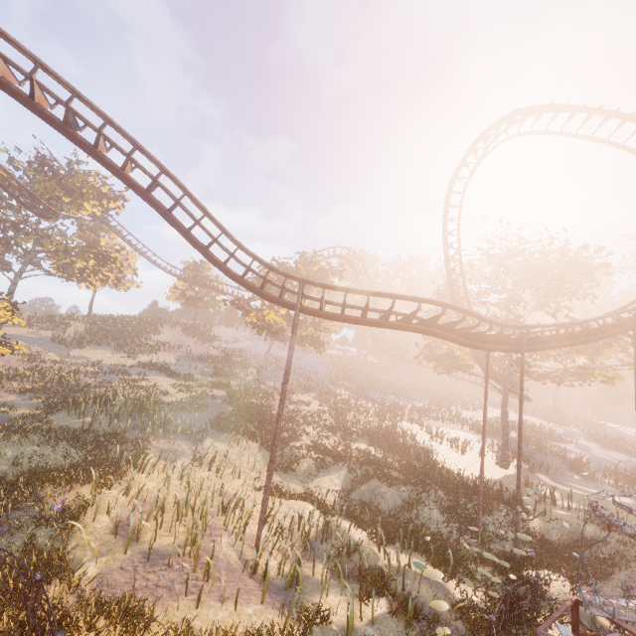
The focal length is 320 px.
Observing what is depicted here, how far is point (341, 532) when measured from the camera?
13.4 meters

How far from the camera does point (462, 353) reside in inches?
994

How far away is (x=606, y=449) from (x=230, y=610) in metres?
48.3

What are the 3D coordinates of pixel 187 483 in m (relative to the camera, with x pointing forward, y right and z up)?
(13.45, -5.53, -7.00)

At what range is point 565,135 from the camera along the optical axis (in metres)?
19.6

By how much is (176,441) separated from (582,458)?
120 feet

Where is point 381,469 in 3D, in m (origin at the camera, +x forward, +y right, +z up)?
(18.81, 3.73, -8.97)

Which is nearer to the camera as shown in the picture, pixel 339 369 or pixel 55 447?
pixel 55 447

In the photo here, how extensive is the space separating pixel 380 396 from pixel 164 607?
37.8 metres

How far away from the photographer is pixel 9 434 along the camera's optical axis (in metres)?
14.7

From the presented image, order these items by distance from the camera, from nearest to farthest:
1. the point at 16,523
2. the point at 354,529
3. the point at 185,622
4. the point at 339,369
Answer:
the point at 185,622
the point at 16,523
the point at 354,529
the point at 339,369

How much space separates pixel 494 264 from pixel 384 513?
2062 centimetres

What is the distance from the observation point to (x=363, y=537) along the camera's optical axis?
545 inches

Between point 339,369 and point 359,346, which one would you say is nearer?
point 339,369

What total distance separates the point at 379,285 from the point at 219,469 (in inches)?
2582

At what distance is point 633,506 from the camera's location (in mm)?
21781

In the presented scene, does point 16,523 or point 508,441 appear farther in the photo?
point 508,441

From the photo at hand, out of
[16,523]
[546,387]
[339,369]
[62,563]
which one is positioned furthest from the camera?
[546,387]

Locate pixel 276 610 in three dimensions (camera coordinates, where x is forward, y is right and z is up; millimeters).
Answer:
(8508, -1103, -7830)

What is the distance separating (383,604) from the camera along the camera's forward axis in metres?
9.34

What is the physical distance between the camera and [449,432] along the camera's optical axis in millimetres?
32875

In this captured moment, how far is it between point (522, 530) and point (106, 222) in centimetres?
5404

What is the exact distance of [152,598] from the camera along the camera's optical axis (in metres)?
8.30
